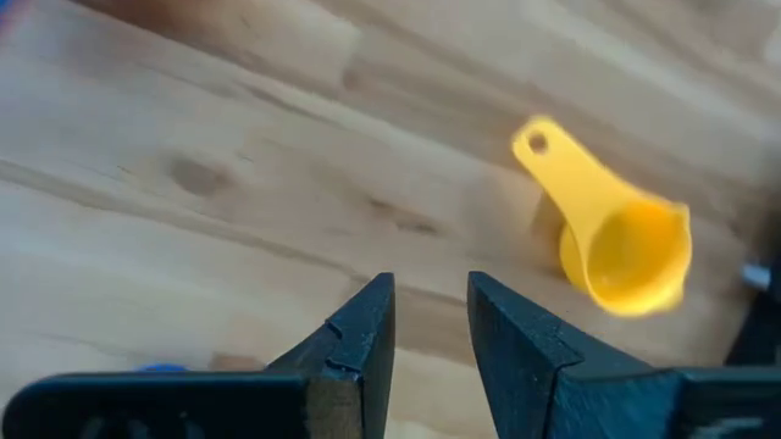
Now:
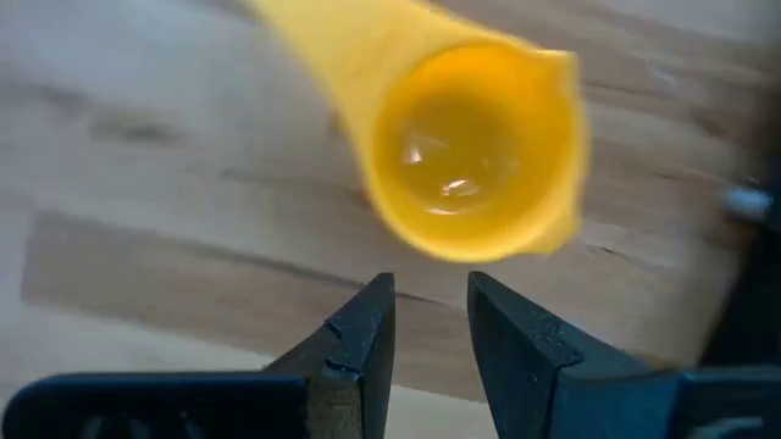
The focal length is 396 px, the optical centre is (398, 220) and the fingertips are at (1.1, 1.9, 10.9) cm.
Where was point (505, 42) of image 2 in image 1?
[656, 202]
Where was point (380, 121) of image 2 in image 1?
[592, 238]
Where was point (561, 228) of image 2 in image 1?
[673, 297]
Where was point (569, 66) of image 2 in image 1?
[688, 216]
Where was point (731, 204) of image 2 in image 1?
[745, 275]
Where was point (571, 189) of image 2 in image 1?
[681, 277]
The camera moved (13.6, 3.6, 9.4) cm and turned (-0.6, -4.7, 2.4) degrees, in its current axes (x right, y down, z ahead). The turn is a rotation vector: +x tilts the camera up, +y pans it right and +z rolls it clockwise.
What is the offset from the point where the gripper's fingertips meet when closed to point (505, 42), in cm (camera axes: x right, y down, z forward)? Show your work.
Match in image 1: (656, 202)
Lens distortion: small
Corrected for the turn = (656, 202) rotated by (0.6, 4.7, -2.4) degrees = (704, 184)
Shift in x = 704 - 505 = 199 px
Pixels from centre = 704 - 398 = 306 px
Depth = (focal length * move right - pixels from centre * move ahead) / shift = (396 * 13.6 - 306 * 9.4) / 199 = (5385.6 - 2876.4) / 199 = 2509.2 / 199 = 12.6 cm
Right of the camera = (x - centre x) * depth / focal length = (505 - 398) * 12.6 / 396 = 3.4 cm
Down from the camera = (y - centre y) * depth / focal length = (42 - 220) * 12.6 / 396 = -5.7 cm
Offset = (right, down, depth) - fingertips = (3.4, -5.7, 12.6) - (1.1, 1.9, 10.9) = (2.3, -7.6, 1.7) cm
Would the fingertips close on that exact spot? no
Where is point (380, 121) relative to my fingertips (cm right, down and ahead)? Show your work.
Match in image 1: (592, 238)
Lens distortion: small
Corrected for the turn = (592, 238) rotated by (0.6, 4.7, -2.4) degrees = (635, 225)
Shift in x = 635 - 380 = 255 px
Pixels from centre = 635 - 398 = 237 px
Depth = (focal length * move right - pixels from centre * move ahead) / shift = (396 * 13.6 - 237 * 9.4) / 255 = (5385.6 - 2227.8) / 255 = 3157.8 / 255 = 12.4 cm
Right of the camera = (x - centre x) * depth / focal length = (380 - 398) * 12.4 / 396 = -0.6 cm
Down from the camera = (y - centre y) * depth / focal length = (121 - 220) * 12.4 / 396 = -3.1 cm
Offset = (right, down, depth) - fingertips = (-0.6, -3.1, 12.4) - (1.1, 1.9, 10.9) = (-1.7, -5.0, 1.5) cm
Would the fingertips close on that exact spot? no
